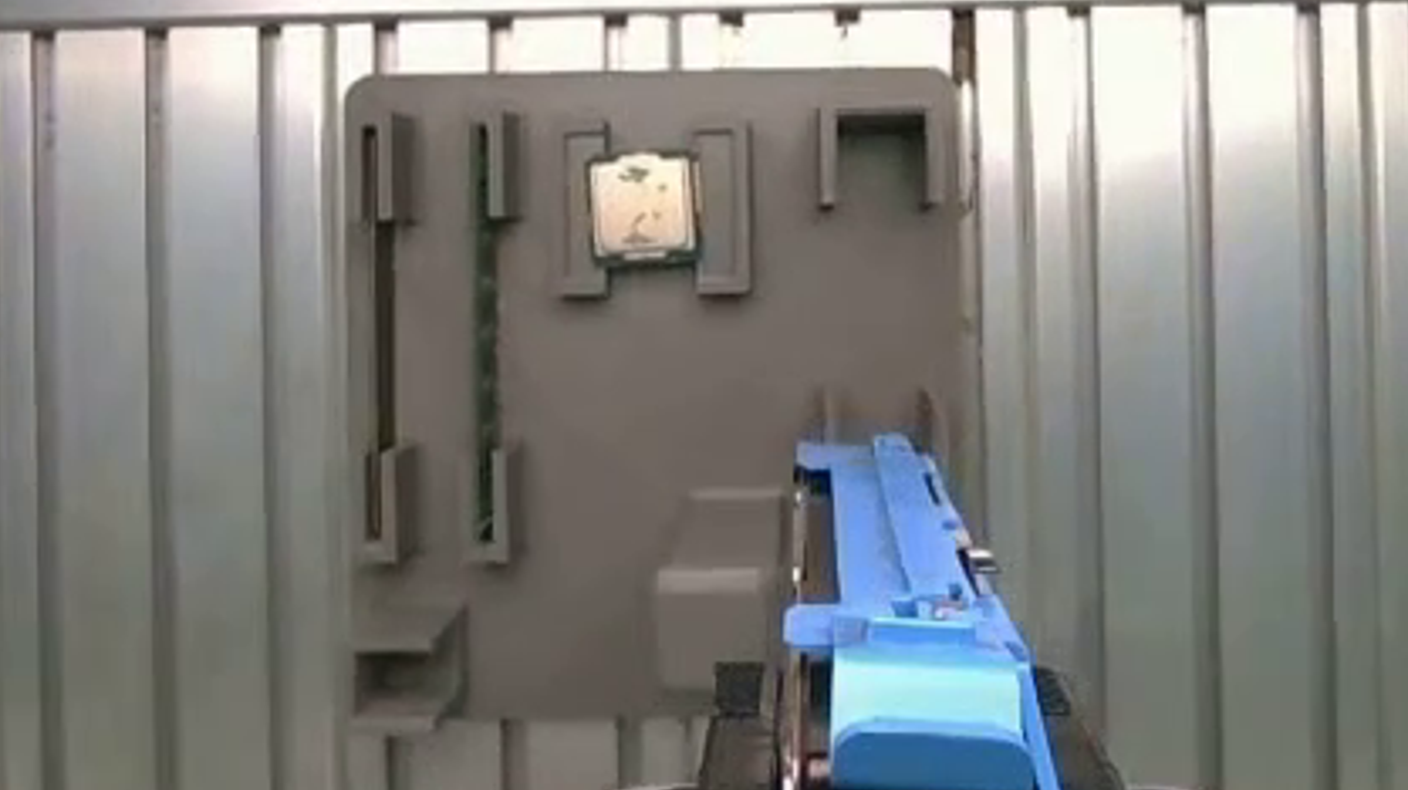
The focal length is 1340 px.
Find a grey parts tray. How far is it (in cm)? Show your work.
Location: (629, 281)
Edges: (351, 405), (956, 395)
Apparent size = √((956 − 351)² + (405 − 395)²) = 605 px
True size ≈ 20.0 cm
Distance from the camera = focal length × true size ÷ apparent size = 1340 × 20.0 ÷ 605 = 44.3 cm
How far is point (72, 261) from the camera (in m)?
0.459
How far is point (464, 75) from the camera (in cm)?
45.2
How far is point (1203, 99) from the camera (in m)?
0.463
